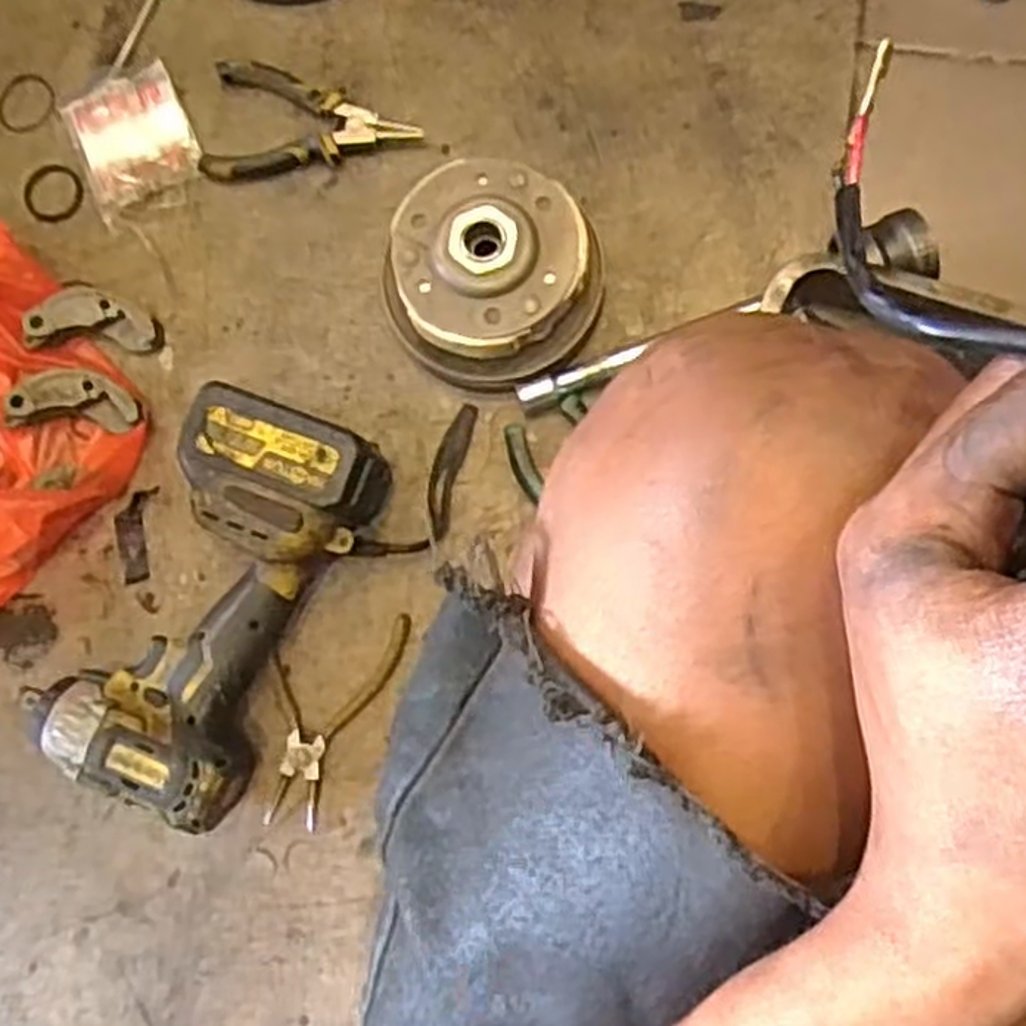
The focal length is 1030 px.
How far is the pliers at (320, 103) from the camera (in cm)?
71.8
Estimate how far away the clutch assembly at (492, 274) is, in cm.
66.2
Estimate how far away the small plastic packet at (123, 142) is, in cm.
73.5
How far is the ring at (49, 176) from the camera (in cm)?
74.1
